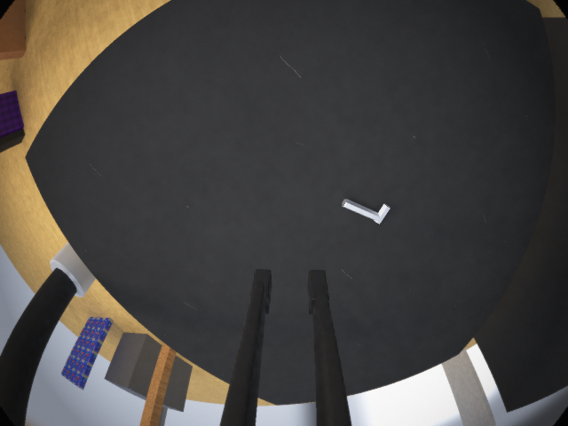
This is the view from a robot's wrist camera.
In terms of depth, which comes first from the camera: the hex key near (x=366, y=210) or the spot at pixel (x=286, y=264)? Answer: hex key near (x=366, y=210)
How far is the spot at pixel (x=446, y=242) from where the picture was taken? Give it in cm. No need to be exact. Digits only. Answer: 21
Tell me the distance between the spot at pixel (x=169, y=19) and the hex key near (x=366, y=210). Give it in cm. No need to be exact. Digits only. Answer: 23
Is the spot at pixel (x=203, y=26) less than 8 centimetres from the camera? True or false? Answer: False
